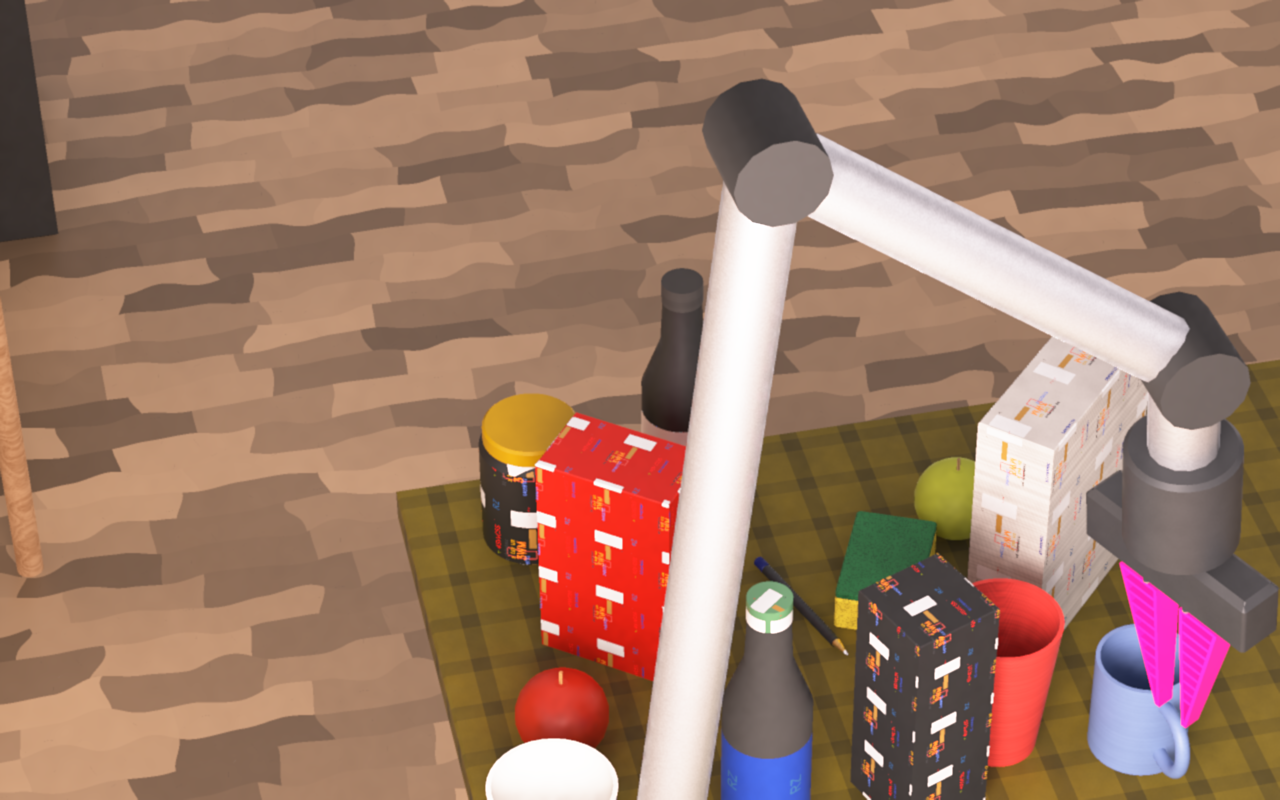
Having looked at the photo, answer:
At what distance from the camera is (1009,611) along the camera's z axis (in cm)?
241.0

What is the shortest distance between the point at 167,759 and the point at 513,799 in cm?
127.6

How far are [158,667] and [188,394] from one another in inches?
17.50

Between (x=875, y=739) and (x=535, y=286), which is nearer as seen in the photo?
(x=875, y=739)

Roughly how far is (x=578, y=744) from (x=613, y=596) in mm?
191

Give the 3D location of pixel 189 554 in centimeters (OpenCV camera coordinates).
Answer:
(-48.5, 16.6, 374.1)

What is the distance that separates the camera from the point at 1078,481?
243.2 centimetres

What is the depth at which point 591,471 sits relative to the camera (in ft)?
7.87

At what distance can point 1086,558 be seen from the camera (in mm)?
2511

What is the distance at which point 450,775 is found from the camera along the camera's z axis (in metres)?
3.48

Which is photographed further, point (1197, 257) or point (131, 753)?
point (1197, 257)

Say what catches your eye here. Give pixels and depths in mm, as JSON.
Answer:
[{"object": "pen", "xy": [801, 606], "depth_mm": 2535}]

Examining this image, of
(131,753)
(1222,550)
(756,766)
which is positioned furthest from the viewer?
(131,753)

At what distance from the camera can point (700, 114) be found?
171.85 inches

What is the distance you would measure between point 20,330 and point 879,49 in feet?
3.86

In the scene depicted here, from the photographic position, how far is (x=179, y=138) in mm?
4335

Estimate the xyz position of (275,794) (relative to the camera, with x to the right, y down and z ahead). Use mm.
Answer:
(-364, 394, 3467)

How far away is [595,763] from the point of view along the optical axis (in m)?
2.28
